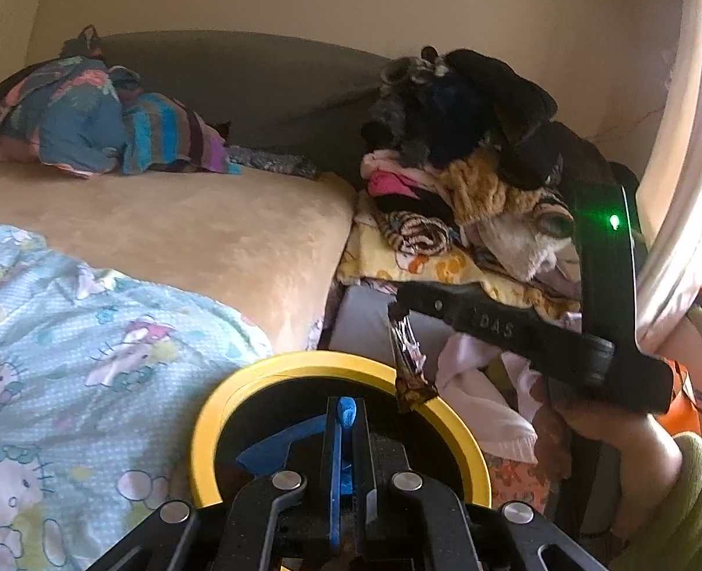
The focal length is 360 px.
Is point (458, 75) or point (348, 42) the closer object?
point (458, 75)

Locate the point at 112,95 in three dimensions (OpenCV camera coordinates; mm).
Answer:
(-733, -619, 814)

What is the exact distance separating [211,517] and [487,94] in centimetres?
110.1

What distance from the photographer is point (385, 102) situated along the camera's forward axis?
39.82 inches

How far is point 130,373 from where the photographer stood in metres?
0.296

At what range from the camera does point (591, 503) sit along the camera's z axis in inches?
5.36

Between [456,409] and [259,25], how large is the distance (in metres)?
1.937

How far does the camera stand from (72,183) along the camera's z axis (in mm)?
787

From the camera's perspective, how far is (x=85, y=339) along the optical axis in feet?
1.004

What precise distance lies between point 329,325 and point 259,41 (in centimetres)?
140.8

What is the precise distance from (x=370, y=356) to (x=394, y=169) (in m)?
0.582

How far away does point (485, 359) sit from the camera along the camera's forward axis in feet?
2.615

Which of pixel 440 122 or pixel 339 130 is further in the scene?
pixel 339 130

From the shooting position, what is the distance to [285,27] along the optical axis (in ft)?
4.804

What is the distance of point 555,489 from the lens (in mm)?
154

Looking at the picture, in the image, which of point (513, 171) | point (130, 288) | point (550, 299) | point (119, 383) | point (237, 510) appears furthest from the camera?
point (550, 299)

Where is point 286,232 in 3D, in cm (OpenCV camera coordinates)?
(-14.2, -11.8, 78.1)

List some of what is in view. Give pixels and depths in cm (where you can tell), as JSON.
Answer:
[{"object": "yellow-rimmed bin", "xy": [209, 440], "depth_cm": 25.3}, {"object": "blue scrap", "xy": [270, 452]}, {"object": "dark snack wrapper", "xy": [410, 367], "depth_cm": 24.6}]
